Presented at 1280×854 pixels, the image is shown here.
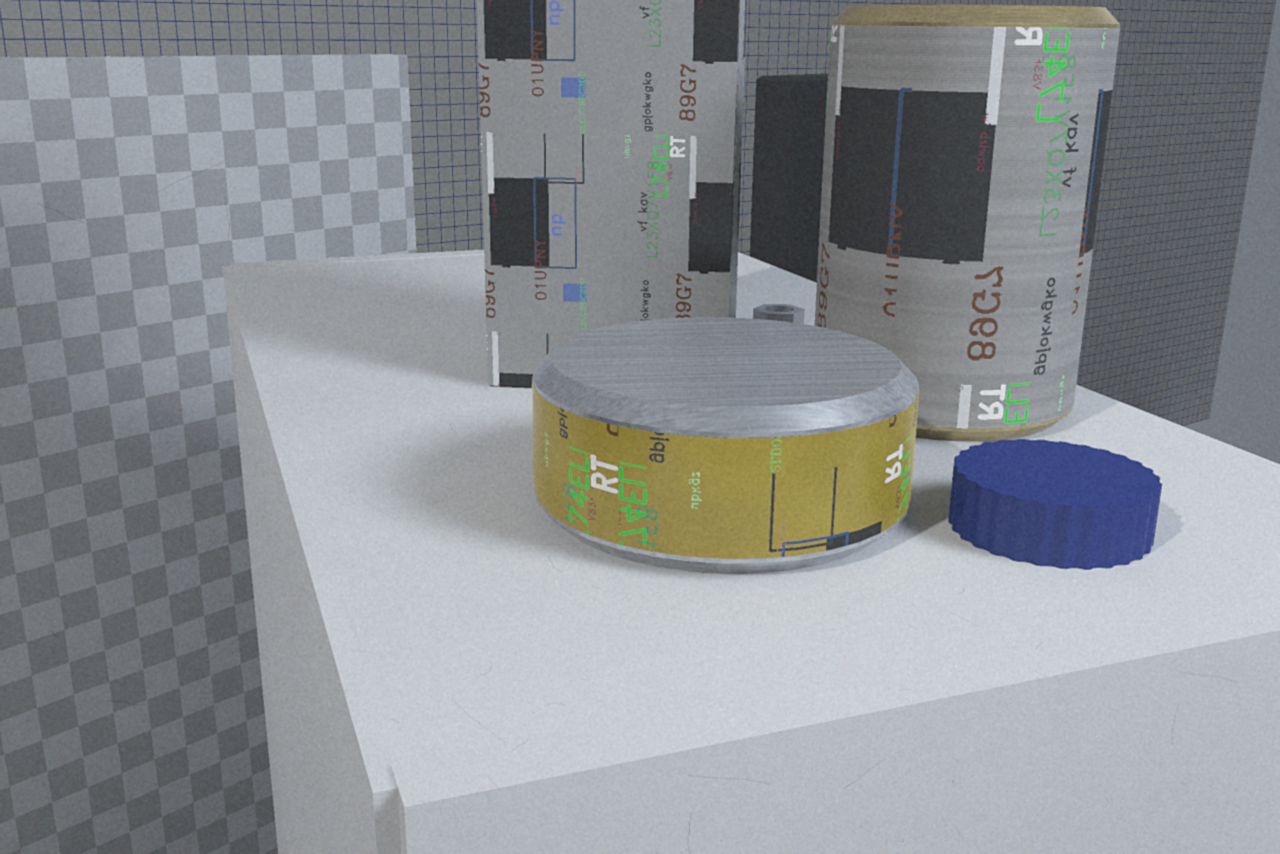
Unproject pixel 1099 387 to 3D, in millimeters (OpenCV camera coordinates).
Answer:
(1620, -139, 4357)

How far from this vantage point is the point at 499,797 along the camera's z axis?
0.177 m

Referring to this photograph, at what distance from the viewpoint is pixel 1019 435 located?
1.085ft

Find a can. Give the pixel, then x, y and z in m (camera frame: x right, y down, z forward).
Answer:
[724, 442], at (0.016, 0.003, 0.235)

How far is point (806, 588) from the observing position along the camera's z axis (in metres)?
0.242

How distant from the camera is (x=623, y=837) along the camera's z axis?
187mm

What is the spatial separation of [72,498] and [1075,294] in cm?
59.4

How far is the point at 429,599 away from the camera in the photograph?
23.5 cm

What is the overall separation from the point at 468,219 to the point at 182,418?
82.63 inches

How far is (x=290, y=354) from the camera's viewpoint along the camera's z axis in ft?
1.342

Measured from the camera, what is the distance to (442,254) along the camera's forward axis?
58.8 cm

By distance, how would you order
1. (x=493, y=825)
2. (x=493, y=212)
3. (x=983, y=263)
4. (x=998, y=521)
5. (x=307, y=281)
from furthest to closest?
(x=307, y=281) → (x=493, y=212) → (x=983, y=263) → (x=998, y=521) → (x=493, y=825)

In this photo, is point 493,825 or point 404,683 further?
point 404,683

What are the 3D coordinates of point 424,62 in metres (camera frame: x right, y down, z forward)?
(-0.461, -0.779, 2.642)

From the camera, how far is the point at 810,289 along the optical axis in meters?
0.520

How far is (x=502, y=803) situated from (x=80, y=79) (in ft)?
2.015

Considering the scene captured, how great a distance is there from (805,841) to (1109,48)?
214mm

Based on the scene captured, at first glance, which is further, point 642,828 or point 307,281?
point 307,281
